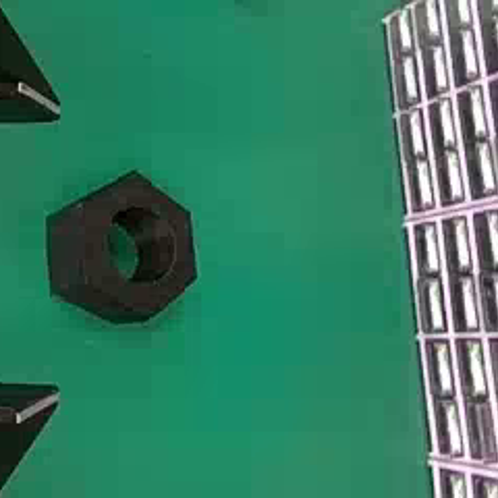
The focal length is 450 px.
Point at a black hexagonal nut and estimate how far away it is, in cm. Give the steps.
Location: (129, 204)
Edges: (53, 291), (190, 218)
Span in pixels = √((190 − 53)² + (291 − 218)²) = 155 px
Real span ≈ 10.1 cm
Distance = focal length × real span / span in pixels = 450 × 10.1 / 155 = 29.3 cm
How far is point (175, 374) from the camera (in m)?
0.352
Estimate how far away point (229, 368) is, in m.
0.391
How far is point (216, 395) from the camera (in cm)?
37.7
